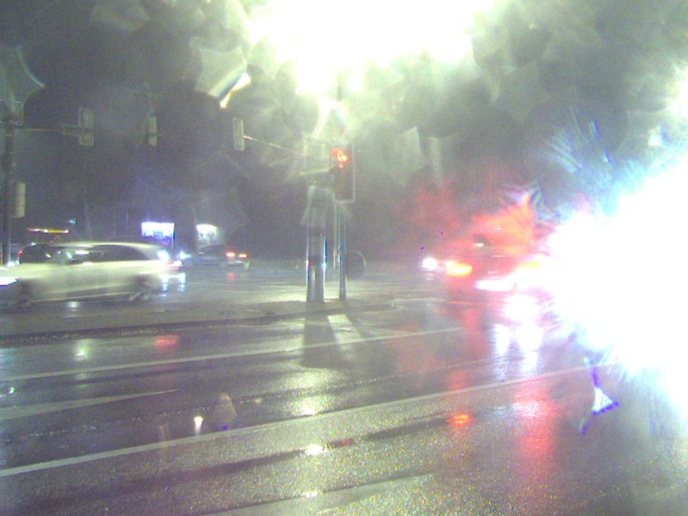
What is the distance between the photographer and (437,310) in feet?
37.9

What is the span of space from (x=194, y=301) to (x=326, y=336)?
5.53 meters

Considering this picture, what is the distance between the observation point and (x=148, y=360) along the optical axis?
28.5ft

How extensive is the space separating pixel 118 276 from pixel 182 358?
959 centimetres

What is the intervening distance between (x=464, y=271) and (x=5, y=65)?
19.9 meters

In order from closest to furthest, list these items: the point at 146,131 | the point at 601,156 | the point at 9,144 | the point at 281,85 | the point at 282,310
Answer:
1. the point at 282,310
2. the point at 281,85
3. the point at 9,144
4. the point at 146,131
5. the point at 601,156

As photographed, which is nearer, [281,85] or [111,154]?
[281,85]

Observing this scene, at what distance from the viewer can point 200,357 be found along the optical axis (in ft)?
30.6

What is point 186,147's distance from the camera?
53.5 m

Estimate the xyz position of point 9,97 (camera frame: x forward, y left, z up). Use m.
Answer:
(25.20, 11.25, 5.19)

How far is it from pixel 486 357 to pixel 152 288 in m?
11.0

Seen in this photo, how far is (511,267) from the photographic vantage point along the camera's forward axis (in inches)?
427

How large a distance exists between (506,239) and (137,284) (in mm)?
10104

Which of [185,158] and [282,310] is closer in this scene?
[282,310]

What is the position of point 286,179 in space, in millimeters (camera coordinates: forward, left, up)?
(49110, 3686, 4794)

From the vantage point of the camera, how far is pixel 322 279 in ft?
57.0

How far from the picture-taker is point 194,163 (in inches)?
2101

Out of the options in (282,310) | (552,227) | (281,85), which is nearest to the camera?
(552,227)

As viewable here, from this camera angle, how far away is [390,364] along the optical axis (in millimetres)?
8820

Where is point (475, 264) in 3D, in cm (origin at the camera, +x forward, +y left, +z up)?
(1120, -182, -8)

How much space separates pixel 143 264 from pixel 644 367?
12349 mm

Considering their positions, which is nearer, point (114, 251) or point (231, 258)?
point (114, 251)

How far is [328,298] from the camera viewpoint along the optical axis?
16207 millimetres
